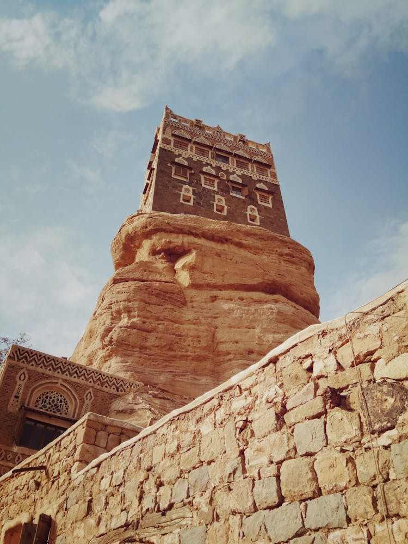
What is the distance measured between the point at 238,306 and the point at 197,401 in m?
12.0

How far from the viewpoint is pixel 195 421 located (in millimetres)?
4055

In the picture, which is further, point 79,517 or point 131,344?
point 131,344

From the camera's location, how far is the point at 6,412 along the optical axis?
11.2 m

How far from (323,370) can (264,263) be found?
15074 millimetres

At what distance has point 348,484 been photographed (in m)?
2.65

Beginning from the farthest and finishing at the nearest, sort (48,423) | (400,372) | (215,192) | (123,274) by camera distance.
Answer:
(215,192), (123,274), (48,423), (400,372)

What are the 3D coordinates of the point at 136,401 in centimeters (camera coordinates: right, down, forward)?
(-177, 341, 1205)

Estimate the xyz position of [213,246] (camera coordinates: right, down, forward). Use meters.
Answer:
(0.37, -0.99, 17.89)

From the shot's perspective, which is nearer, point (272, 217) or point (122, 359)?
point (122, 359)

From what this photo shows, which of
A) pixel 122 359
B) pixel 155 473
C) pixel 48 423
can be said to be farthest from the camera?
pixel 122 359

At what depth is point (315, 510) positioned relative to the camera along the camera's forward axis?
2.75m

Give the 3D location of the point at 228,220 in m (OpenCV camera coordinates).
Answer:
(1.18, -2.48, 21.80)

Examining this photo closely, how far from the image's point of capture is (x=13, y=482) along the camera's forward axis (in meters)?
6.54

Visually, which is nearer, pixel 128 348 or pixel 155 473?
pixel 155 473

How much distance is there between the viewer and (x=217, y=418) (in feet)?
12.5

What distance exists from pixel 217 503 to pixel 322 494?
0.99 meters

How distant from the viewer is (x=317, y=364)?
10.4 ft

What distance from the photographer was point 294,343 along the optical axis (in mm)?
3395

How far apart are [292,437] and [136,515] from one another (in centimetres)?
195

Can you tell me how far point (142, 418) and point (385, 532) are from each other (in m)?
9.38

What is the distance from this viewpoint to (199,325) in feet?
50.2

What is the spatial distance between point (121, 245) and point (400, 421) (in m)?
17.0
